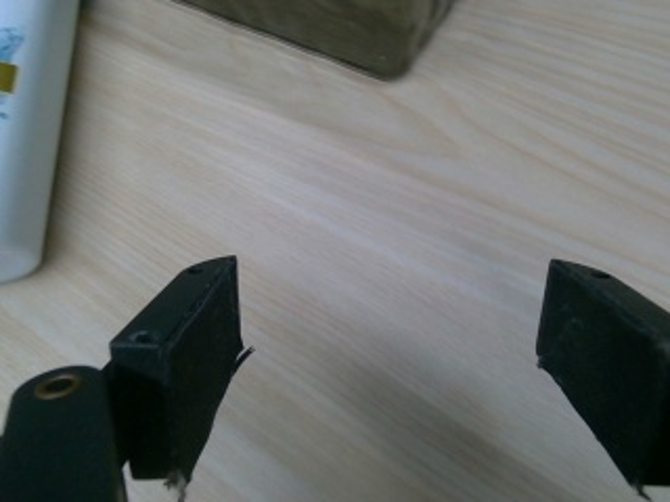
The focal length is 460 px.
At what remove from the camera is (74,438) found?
0.053 metres

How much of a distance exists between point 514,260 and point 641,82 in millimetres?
95

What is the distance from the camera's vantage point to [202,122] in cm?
18.3

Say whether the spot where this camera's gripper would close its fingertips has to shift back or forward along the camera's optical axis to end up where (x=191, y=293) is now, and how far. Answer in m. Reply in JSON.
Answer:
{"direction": "back", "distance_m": 0.034}

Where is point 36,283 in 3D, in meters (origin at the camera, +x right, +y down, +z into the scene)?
(-0.104, 0.011, 0.160)

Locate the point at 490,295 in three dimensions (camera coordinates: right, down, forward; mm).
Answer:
(50, 14, 143)

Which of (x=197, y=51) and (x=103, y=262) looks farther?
(x=197, y=51)

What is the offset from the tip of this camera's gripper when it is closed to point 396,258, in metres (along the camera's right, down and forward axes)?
(0.009, -0.004, 0.039)

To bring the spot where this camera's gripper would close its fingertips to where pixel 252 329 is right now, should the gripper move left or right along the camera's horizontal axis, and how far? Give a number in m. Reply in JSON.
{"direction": "left", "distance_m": 0.038}

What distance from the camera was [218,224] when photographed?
0.535 ft

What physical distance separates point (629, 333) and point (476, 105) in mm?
126

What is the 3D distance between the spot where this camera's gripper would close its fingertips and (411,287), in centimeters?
3.7

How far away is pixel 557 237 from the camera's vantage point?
0.149 m

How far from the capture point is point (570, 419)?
0.126 meters

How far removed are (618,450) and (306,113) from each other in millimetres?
150

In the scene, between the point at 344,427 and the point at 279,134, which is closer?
the point at 344,427

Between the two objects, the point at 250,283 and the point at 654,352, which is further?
the point at 250,283

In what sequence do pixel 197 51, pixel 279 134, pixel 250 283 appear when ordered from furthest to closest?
pixel 197 51 > pixel 279 134 > pixel 250 283

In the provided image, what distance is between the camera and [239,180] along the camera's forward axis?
17.0 centimetres

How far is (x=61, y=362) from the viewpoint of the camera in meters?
0.147

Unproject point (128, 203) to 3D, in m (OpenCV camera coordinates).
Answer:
(-0.076, -0.018, 0.170)

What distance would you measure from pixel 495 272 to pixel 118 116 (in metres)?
0.160

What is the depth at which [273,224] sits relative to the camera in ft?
0.528

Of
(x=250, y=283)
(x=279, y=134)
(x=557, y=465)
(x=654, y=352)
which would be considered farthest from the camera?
(x=279, y=134)

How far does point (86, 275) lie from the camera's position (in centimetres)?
15.9

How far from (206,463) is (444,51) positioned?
0.577 ft

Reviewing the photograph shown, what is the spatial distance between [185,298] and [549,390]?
0.107 meters
